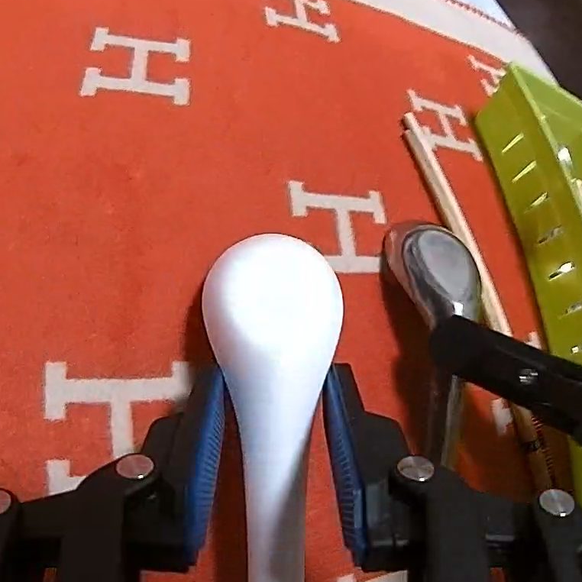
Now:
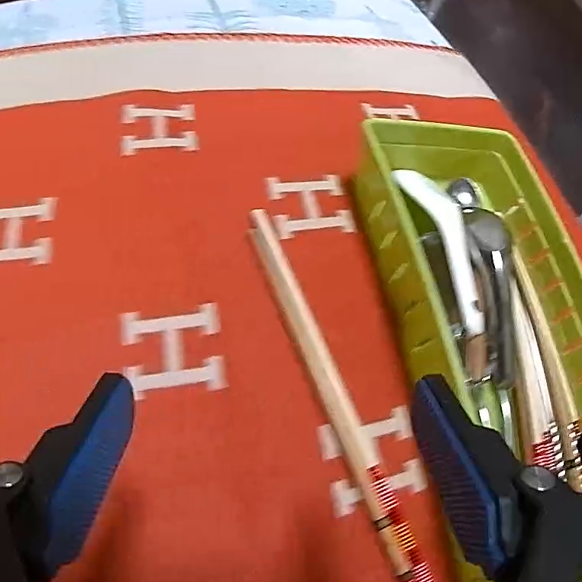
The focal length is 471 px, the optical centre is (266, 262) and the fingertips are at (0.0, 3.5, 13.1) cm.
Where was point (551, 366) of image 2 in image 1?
out of view
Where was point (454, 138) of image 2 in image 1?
[560, 106]
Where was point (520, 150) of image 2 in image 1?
out of view
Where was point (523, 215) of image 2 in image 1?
out of view
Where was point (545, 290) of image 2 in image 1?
out of view
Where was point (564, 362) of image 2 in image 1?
out of view
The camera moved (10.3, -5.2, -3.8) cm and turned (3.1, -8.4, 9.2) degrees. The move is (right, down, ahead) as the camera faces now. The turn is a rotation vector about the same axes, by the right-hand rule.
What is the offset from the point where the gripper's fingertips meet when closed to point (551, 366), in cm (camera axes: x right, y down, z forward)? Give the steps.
Match in image 1: out of view, so can't triangulate
Depth ≈ 24.1 cm
Right of the camera ≈ 17.1 cm
Down from the camera ≈ 6.3 cm
Offset = (right, down, depth) - fingertips = (17.1, 6.3, 24.1) - (0.0, 3.5, 13.1) = (17.1, 2.8, 11.0) cm
Between the fingers? no
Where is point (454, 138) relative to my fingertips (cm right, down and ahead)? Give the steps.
Match in image 1: (560, 106)
Lens distortion: too large to triangulate
Depth ≈ 28.3 cm
Right of the camera ≈ 12.3 cm
Down from the camera ≈ -8.1 cm
Offset = (right, down, depth) - fingertips = (12.3, -8.1, 28.3) - (0.0, 3.5, 13.1) = (12.3, -11.6, 15.2) cm
Between the fingers? no
